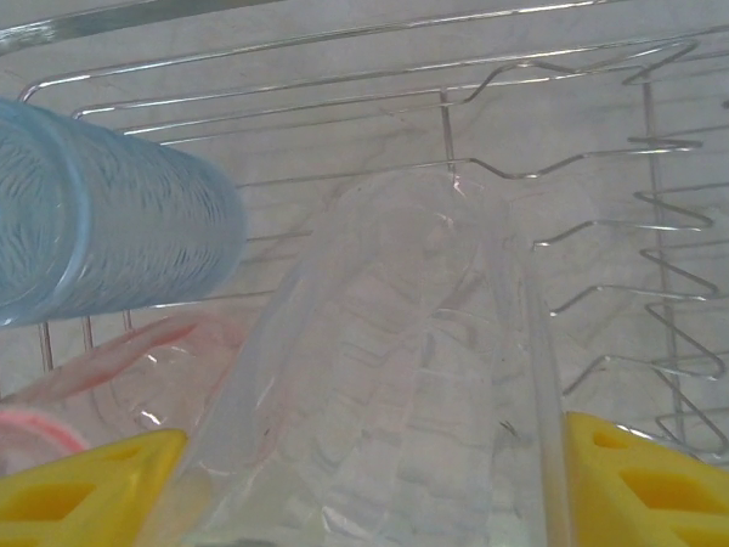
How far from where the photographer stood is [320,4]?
0.286m

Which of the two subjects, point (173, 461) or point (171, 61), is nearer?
point (173, 461)

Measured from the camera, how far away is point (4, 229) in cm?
12.8

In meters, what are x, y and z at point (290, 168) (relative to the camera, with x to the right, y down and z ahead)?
(-0.045, -0.064, 0.289)

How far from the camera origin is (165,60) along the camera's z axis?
0.943 feet

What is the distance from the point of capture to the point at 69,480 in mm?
69

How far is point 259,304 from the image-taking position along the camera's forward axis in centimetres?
29.1

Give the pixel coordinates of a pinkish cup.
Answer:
[126,367]

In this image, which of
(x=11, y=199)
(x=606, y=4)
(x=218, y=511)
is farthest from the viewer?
(x=606, y=4)

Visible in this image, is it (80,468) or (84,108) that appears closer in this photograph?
(80,468)

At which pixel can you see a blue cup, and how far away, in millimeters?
(90, 227), 129 millimeters

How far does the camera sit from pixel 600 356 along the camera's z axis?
0.946ft

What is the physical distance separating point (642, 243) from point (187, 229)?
254mm

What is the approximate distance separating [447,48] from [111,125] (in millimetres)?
212

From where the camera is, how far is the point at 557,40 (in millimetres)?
284

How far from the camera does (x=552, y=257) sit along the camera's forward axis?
0.287 m

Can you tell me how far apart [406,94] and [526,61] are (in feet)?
0.242

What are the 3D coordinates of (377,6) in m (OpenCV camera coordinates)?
(0.008, -0.161, 0.285)
